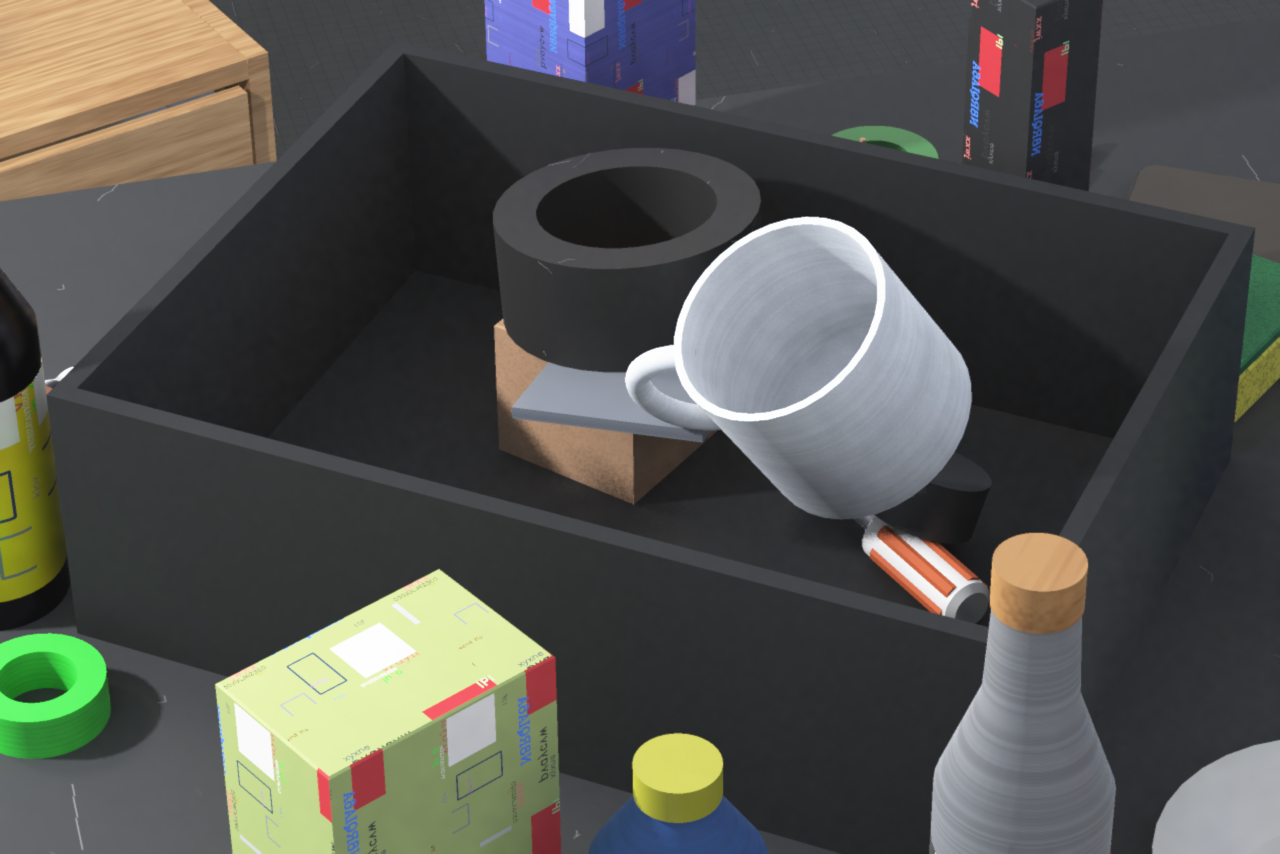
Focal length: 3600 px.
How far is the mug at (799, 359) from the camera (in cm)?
138.4
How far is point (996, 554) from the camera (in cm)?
113.6
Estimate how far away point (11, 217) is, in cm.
173.1
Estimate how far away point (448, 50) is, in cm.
344.4
